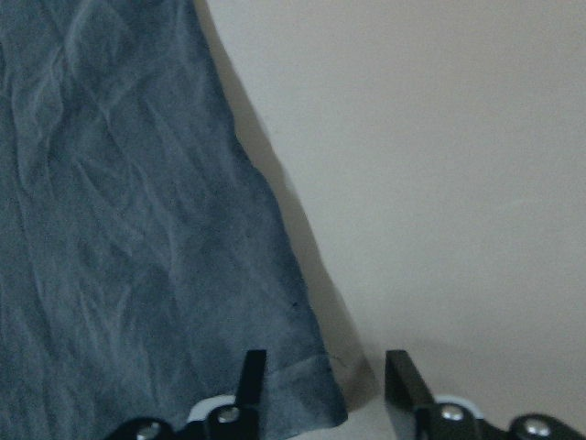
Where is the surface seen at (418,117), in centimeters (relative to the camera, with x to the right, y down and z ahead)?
(4.6, -3.7, 15.5)

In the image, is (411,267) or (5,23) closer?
(411,267)

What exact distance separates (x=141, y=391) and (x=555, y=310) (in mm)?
152

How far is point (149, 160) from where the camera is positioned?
0.630 feet

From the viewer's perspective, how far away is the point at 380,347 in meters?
0.14

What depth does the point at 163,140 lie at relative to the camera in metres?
0.19

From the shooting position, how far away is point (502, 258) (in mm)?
134

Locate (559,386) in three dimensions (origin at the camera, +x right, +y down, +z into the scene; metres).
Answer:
(0.076, 0.048, 0.120)

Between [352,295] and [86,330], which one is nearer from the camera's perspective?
[352,295]

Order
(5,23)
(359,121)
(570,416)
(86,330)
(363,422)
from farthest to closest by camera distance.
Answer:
(5,23)
(86,330)
(359,121)
(363,422)
(570,416)

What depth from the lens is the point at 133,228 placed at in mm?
188

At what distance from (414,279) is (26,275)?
0.18 metres

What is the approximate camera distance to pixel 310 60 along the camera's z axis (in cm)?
17.9

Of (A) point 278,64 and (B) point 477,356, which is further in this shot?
(A) point 278,64

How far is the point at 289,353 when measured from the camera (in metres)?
0.15

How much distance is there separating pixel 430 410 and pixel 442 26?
136 mm

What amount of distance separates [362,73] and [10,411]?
209mm

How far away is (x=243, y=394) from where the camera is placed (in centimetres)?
11.6

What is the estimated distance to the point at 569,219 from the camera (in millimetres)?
131

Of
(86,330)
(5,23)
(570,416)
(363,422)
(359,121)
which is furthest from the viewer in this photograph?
(5,23)

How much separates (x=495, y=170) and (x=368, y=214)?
4.4 cm

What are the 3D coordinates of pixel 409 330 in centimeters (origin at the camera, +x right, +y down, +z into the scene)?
(3.8, 3.6, 13.8)

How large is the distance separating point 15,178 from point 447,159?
20.8cm
